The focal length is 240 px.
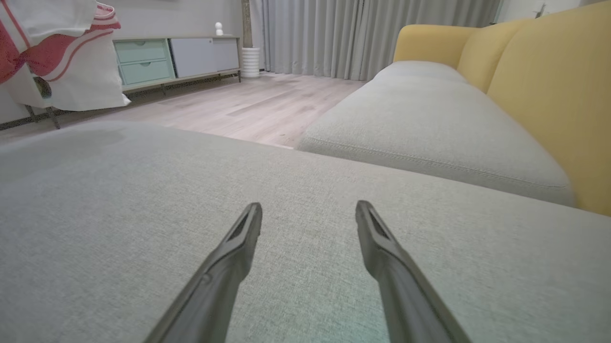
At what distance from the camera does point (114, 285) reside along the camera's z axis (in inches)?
5.83

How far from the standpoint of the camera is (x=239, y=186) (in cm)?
24.6

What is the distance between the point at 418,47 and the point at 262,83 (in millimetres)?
1700

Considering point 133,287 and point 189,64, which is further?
point 189,64

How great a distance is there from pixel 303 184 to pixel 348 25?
3.530 m

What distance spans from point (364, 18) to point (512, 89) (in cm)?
273.2

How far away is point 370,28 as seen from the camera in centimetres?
293.1

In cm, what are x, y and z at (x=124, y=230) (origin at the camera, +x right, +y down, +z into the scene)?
(-14.7, 3.2, 18.8)

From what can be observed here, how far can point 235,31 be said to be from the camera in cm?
295.2

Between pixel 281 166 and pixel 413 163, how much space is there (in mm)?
276

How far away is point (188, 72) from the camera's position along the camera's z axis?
2.155 m

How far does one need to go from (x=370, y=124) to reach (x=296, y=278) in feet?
1.466

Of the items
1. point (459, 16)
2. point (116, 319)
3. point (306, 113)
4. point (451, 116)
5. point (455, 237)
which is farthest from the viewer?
point (459, 16)

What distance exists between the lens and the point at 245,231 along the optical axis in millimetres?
89

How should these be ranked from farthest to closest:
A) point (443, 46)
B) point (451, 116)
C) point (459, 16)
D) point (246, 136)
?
point (459, 16) → point (443, 46) → point (246, 136) → point (451, 116)

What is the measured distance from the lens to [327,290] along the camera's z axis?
148 millimetres

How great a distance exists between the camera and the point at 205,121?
159.9cm

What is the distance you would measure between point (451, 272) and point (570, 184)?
436 millimetres

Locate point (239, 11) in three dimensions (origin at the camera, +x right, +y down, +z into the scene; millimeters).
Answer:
(-843, -2275, 2926)

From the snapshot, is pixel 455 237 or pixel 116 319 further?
pixel 455 237

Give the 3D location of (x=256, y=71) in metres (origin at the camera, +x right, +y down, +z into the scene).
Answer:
(-0.657, -1.572, 3.088)

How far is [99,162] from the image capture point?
11.41 inches

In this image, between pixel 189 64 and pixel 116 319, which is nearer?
pixel 116 319
